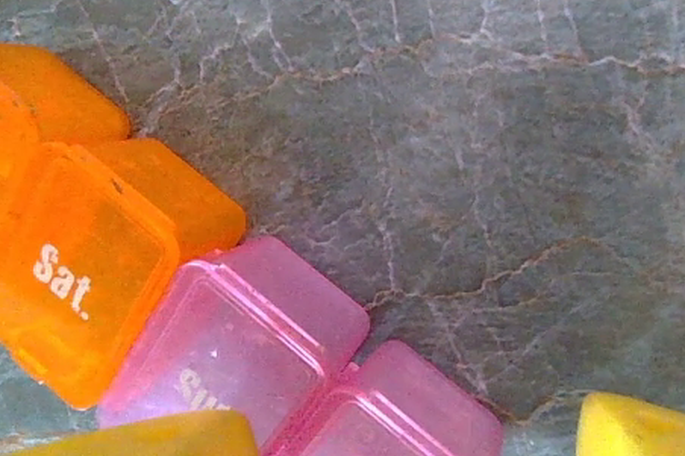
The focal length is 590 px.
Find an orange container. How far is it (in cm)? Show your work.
Location: (105, 220)
Edge pixels: (6, 344), (173, 153)
Apparent size = sqrt((173 - 6)**2 + (344 - 153)**2) = 254 px
Real size ~ 4.2 cm
Distance = focal length * real size / apparent size = 590 * 4.2 / 254 = 9.8 cm
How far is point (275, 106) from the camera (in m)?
0.103
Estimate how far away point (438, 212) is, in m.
0.098
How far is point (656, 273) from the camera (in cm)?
9.0
